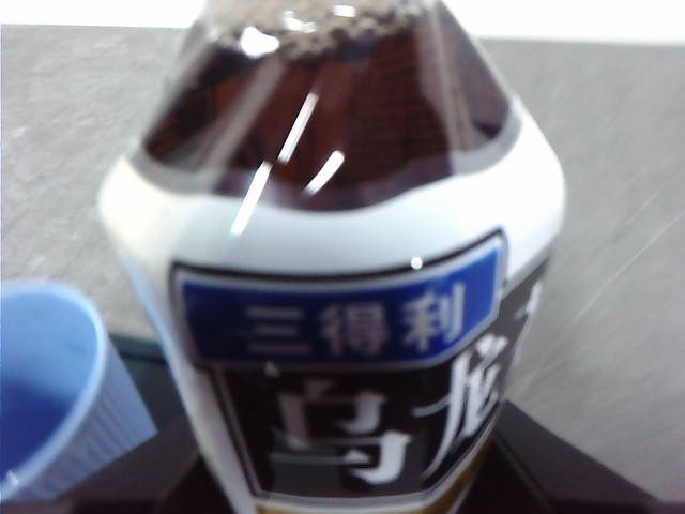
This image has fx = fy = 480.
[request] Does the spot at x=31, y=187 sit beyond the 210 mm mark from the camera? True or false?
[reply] true
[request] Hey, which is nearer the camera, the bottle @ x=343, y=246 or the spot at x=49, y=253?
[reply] I'd say the bottle @ x=343, y=246.
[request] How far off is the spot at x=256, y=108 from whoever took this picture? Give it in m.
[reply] The depth is 0.08 m.
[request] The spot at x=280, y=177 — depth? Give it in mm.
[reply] Close to 73 mm.
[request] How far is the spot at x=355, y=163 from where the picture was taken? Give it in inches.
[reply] 3 in, roughly.
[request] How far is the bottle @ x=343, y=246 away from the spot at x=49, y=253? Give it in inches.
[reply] Looks like 14 in.
